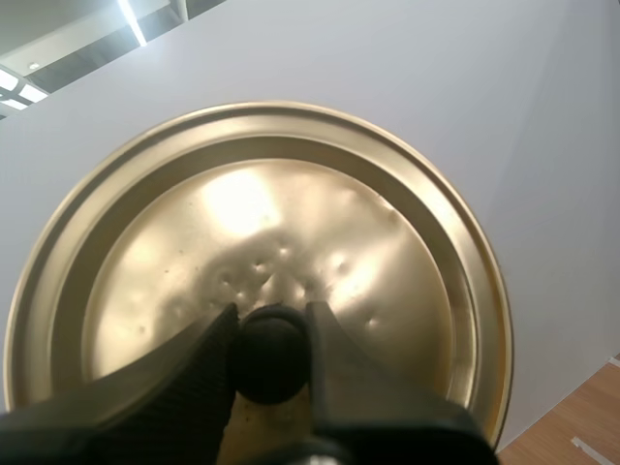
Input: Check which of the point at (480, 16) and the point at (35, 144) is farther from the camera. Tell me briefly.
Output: The point at (480, 16) sits farther back.
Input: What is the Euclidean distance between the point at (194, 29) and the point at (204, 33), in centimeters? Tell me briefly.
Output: Best guess: 1.2 centimeters.
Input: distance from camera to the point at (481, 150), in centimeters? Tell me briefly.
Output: The point at (481, 150) sits about 54.1 centimeters away.
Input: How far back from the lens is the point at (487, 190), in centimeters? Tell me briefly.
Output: Its depth is about 55.2 centimeters.
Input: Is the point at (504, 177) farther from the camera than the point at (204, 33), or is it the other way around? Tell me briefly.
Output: The point at (504, 177) is more distant.
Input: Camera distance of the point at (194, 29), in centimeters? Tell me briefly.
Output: Around 41.8 centimeters.
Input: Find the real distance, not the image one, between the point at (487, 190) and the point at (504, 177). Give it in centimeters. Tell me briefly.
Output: Around 3.3 centimeters, point to point.
